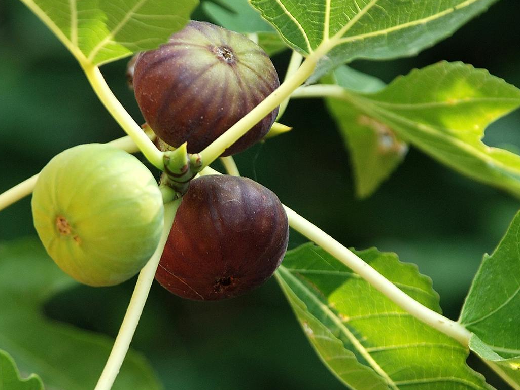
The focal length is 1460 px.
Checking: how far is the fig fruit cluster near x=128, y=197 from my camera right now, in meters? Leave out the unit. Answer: 0.409
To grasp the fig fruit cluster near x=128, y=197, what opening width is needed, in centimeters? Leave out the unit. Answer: 8.5
